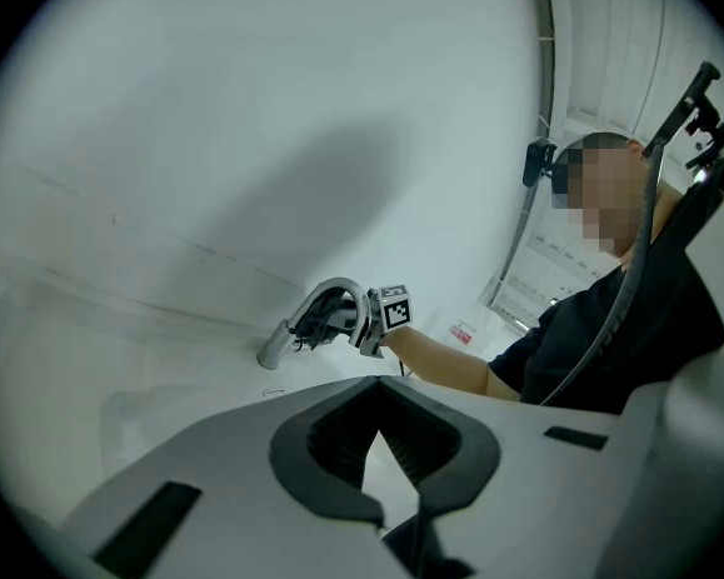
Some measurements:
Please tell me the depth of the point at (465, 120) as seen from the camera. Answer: That's 41.5 cm.
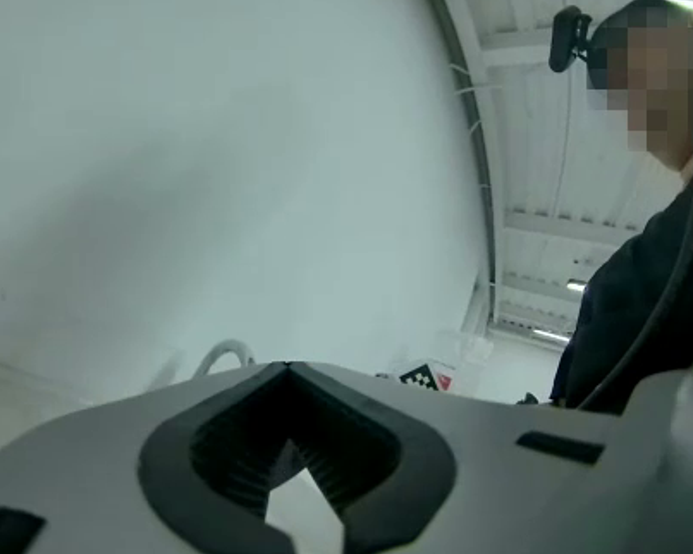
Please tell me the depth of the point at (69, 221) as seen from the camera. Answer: That's 23.3 cm.
